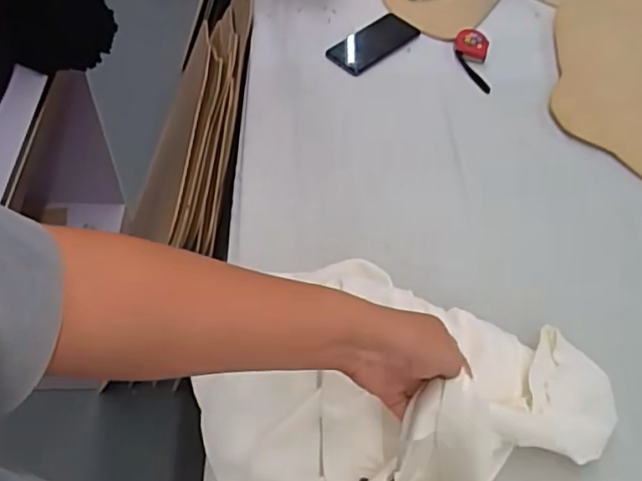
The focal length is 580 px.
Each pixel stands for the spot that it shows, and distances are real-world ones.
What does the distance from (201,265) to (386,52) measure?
2.108ft

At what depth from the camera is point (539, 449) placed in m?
0.583

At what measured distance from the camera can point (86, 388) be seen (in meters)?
1.361

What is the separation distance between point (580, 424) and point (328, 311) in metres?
0.314

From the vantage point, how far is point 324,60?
924mm

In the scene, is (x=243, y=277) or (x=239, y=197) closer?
(x=243, y=277)

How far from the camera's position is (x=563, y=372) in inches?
23.68

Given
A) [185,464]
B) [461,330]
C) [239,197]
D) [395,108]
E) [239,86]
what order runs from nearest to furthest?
1. [461,330]
2. [239,197]
3. [395,108]
4. [239,86]
5. [185,464]

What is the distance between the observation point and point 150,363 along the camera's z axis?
1.298 feet

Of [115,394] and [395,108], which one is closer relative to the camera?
[395,108]

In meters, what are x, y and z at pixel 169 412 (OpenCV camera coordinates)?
(-0.348, 0.395, 1.334)

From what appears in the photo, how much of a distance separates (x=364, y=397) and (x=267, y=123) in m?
0.431

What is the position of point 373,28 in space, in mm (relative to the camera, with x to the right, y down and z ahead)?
(86, -348, 958)

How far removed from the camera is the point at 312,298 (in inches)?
17.10

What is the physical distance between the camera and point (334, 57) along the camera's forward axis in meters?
0.919

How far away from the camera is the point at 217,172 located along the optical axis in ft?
3.042

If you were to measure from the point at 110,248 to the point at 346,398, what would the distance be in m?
0.311

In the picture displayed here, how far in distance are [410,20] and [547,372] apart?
24.99 inches

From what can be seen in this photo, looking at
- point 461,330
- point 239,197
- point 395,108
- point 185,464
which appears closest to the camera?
point 461,330

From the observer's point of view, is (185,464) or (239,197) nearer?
(239,197)

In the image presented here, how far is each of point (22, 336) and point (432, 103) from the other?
693 mm

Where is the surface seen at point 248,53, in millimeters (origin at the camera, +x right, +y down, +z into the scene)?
(-117, -303, 942)

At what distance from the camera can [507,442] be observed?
0.563 metres
